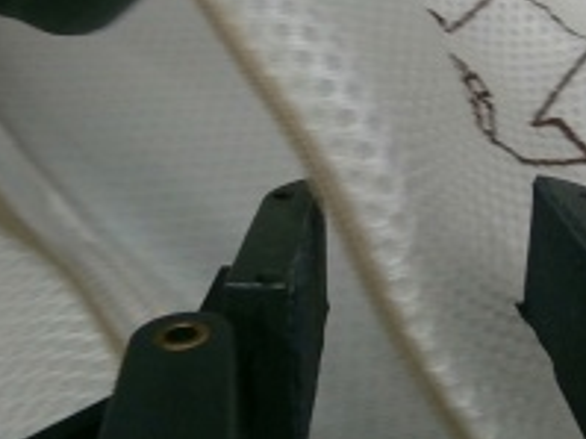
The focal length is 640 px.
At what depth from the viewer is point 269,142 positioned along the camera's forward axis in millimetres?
148

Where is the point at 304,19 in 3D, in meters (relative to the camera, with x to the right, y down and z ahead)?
(0.002, -0.025, 0.080)

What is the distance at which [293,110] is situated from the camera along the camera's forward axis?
80mm

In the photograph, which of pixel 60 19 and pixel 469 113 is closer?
pixel 60 19

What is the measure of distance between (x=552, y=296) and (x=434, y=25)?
91 mm

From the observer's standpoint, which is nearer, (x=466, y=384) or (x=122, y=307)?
(x=466, y=384)

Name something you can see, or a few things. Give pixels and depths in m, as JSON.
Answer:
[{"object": "drawn arrow", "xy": [525, 86], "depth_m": 0.154}]

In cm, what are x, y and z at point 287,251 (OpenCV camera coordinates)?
(0.0, 0.4, 7.5)

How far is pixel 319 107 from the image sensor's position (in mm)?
79

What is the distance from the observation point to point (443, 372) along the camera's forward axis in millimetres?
82

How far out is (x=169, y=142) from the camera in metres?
0.147

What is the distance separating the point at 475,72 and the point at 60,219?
10.2cm

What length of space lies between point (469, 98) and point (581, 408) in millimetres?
90

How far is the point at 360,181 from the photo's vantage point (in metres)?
0.080

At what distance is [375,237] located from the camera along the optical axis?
0.081 metres

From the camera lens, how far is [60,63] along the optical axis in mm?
157

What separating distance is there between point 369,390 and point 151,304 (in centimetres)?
4.0
